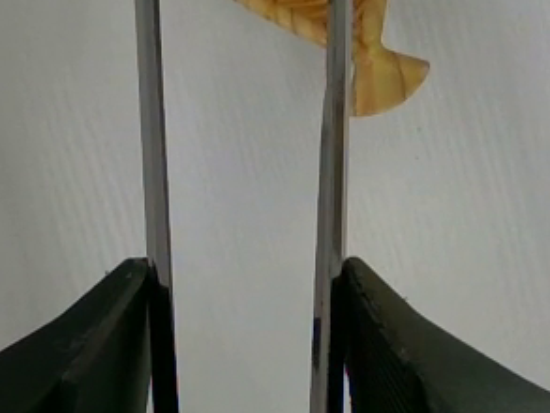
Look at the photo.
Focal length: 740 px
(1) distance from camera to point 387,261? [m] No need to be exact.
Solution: 0.32 meters
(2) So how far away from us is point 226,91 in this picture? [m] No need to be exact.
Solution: 0.31 meters
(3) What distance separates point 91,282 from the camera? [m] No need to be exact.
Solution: 0.34 meters
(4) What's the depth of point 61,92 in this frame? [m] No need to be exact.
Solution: 0.31 meters
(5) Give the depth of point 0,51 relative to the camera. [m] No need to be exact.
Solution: 0.31 meters
